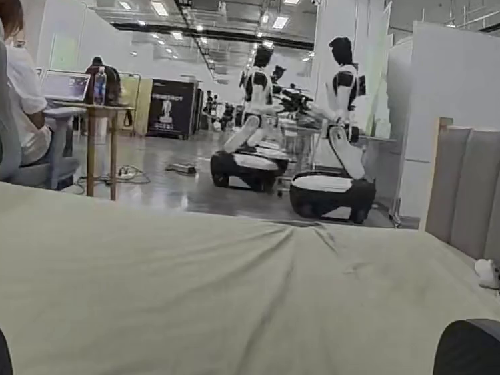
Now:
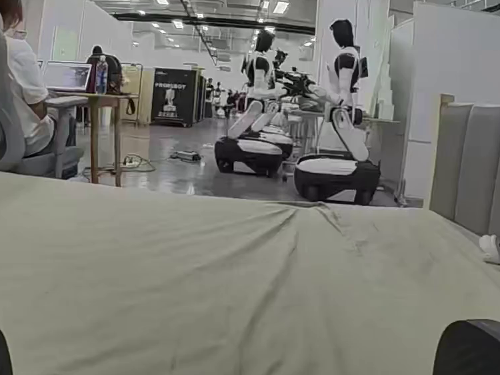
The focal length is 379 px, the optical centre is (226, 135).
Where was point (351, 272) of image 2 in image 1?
[347, 294]
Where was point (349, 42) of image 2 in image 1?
[347, 59]
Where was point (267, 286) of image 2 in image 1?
[264, 308]
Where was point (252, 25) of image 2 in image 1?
[250, 39]
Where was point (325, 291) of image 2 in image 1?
[322, 314]
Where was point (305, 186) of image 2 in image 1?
[300, 203]
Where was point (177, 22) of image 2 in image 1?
[176, 33]
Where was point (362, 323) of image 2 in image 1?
[358, 347]
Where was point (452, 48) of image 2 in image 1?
[450, 68]
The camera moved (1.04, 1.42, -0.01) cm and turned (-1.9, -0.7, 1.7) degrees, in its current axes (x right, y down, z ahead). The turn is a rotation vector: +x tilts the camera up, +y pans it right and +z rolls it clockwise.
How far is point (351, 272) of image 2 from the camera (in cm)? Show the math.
Same point in image 1: (347, 294)
Lens distortion: too large to triangulate
Estimated depth ≈ 64.0 cm
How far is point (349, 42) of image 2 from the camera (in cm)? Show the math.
Same point in image 1: (347, 59)
Lens distortion: too large to triangulate
Estimated depth ≈ 304.4 cm
